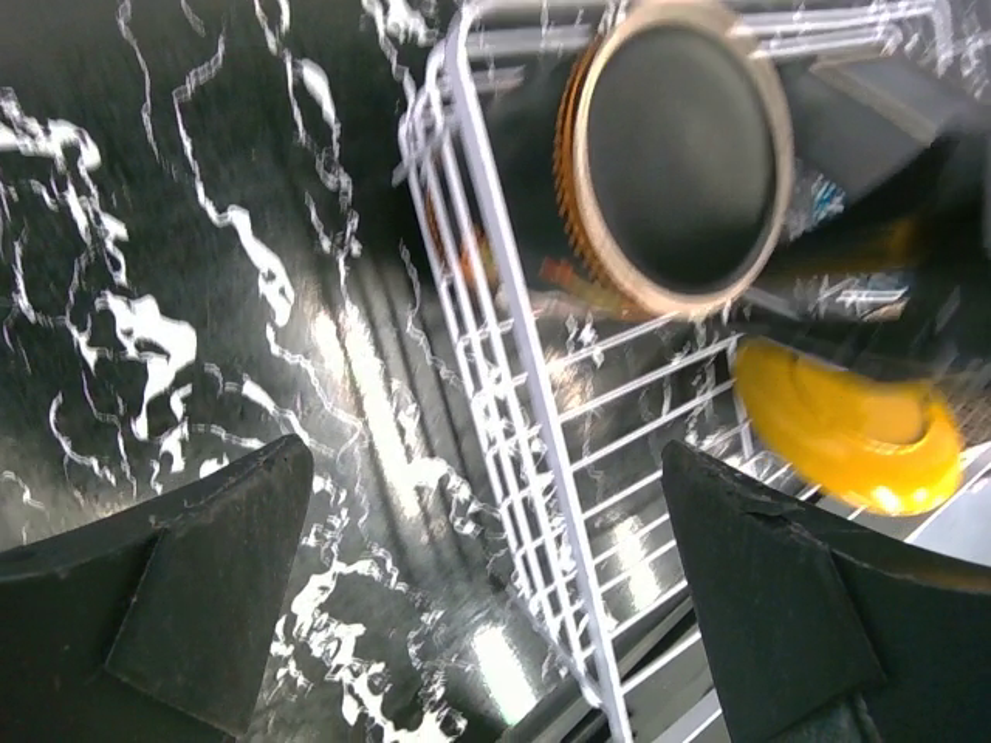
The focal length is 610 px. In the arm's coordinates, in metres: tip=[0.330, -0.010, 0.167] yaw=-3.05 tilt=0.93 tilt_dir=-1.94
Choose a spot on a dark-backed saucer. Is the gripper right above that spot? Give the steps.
Dark-backed saucer: pixel (674, 155)
Going straight down, the gripper lands at: (323, 397)
Offset right in the image ≈ 0.081 m
Offset up in the image ≈ 0.090 m
Image right, in the arm's axes = (cos(yaw), sin(yaw)) = (cos(-3.05), sin(-3.05)) = (-0.996, -0.091)
Image up, in the arm's axes = (-sin(yaw), cos(yaw)) = (0.091, -0.996)
Move = offset right × image right + offset up × image up = 0.081 × (-0.996, -0.091) + 0.090 × (0.091, -0.996) = (-0.072, -0.097) m
New position = tip + move = (0.330, -0.010) + (-0.072, -0.097) = (0.258, -0.107) m
Length of the move = √((-0.072)² + (-0.097)²) = 0.121 m
Lined up (within 0.02 m)? 0.121 ≥ 0.02, so no
